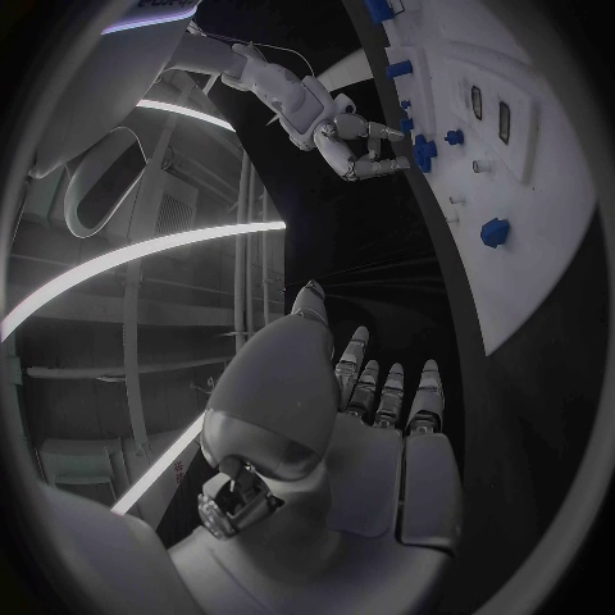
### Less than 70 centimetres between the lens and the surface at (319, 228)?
No

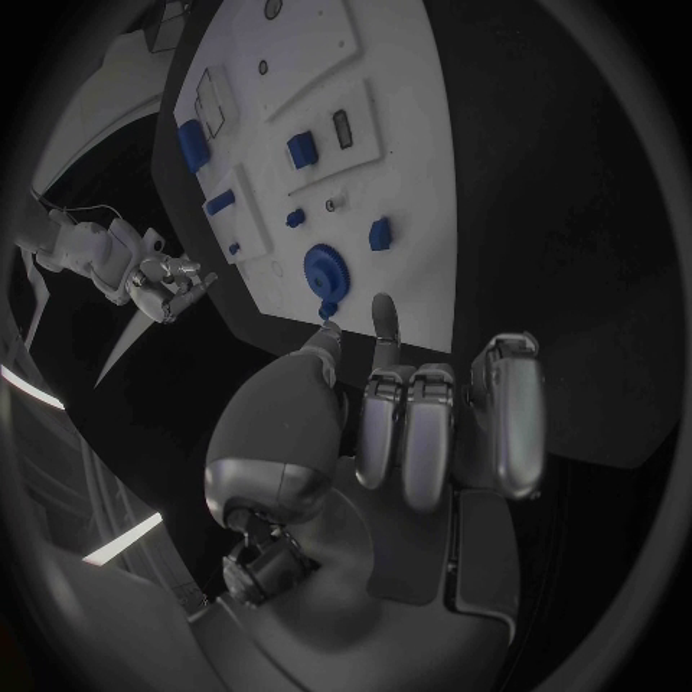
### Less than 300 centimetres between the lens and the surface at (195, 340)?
Yes

